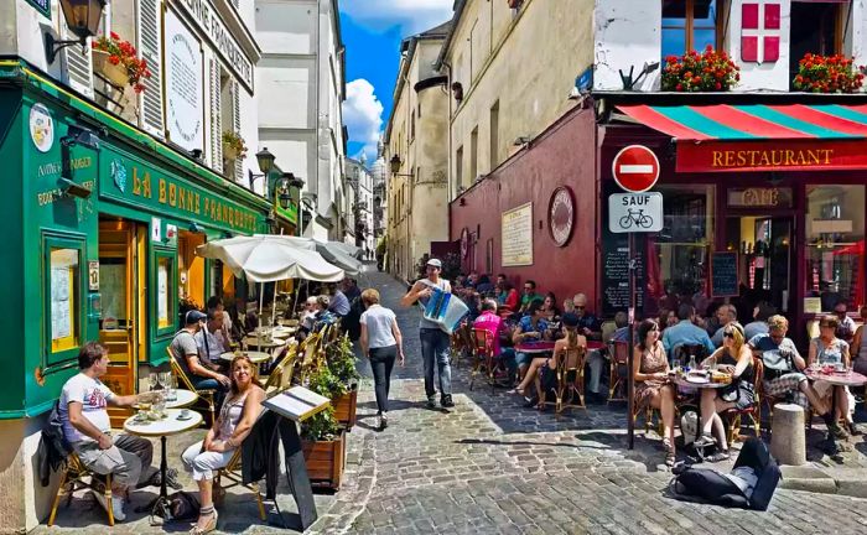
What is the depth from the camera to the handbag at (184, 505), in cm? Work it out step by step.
Opposite edges: (168, 506), (200, 506)
Physical size parallel to the image plane ≈ 23.6 cm
Apparent size = 200 - 168 = 32 px
Focal length ≈ 580 px
Depth = focal length · physical size / apparent size = 580 · 23.6 / 32 = 427.8 cm
